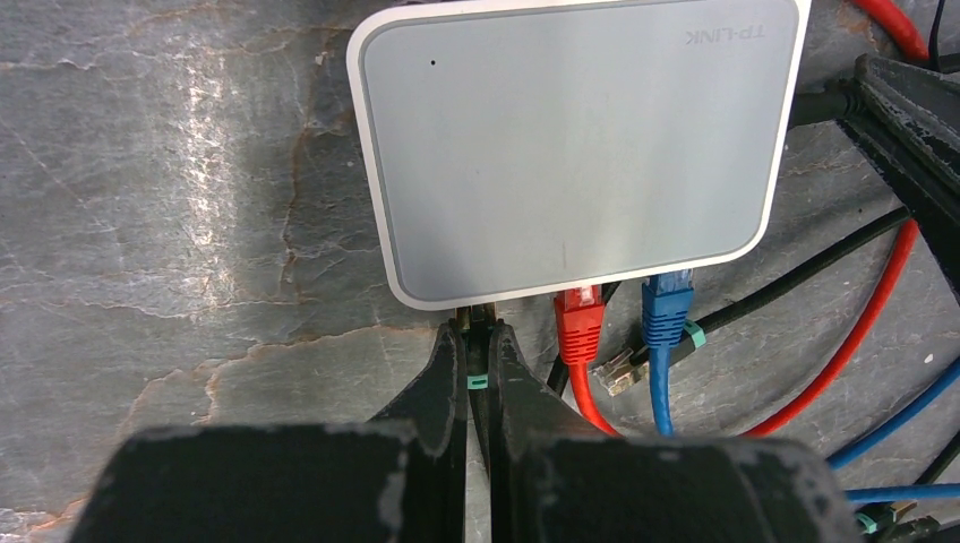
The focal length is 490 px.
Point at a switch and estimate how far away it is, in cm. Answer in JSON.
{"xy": [577, 147], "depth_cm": 11.3}
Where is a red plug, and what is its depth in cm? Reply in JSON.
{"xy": [580, 317], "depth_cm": 14.4}
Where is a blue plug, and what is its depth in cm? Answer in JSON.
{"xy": [668, 306], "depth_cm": 14.9}
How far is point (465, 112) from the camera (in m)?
0.11
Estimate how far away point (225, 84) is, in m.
0.11
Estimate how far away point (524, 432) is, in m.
0.07
